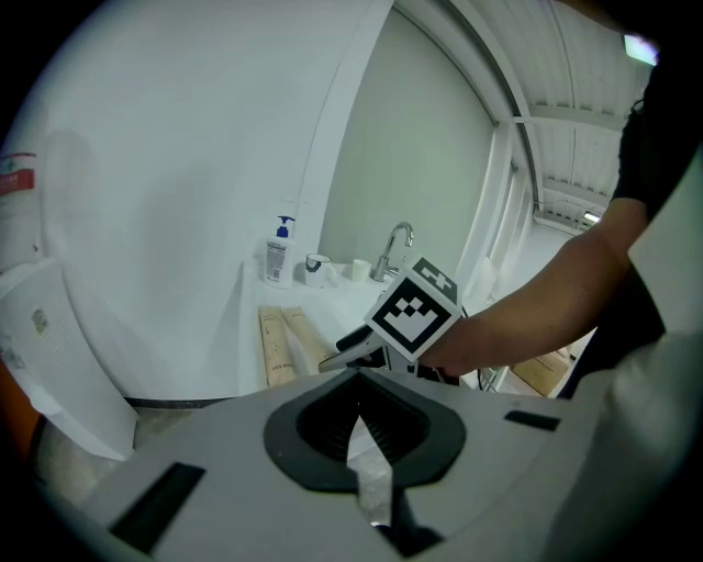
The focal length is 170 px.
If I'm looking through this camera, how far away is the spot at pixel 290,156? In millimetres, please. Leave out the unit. 400
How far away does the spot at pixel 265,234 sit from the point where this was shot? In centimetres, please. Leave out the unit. 46.2
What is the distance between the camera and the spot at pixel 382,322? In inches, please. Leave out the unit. 5.7
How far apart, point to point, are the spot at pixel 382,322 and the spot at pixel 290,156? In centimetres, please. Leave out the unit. 52.7
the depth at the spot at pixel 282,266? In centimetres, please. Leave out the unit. 42.2
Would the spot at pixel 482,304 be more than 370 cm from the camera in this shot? no
